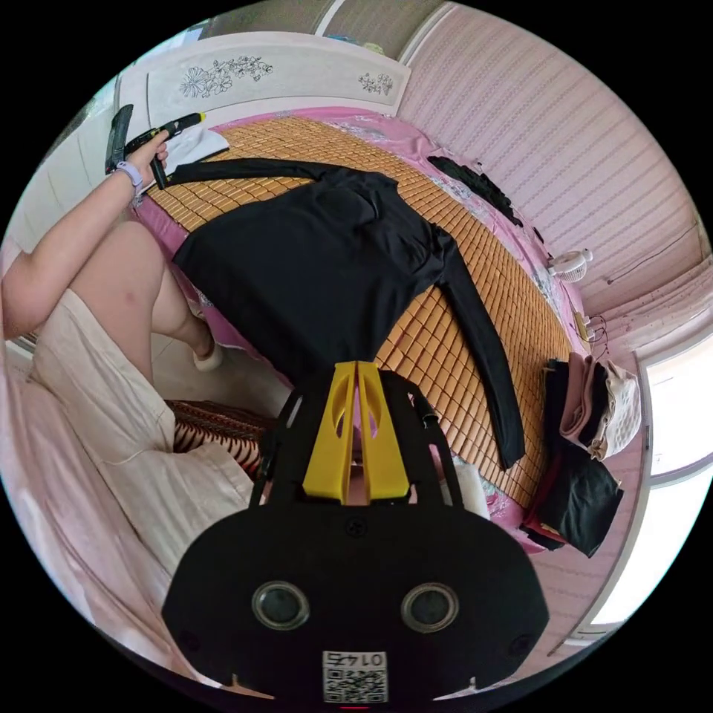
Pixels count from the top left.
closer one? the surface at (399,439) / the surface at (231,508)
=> The surface at (399,439)
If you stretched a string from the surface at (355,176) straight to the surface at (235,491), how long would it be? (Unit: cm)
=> 77.7cm
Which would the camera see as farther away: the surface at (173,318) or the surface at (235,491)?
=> The surface at (173,318)
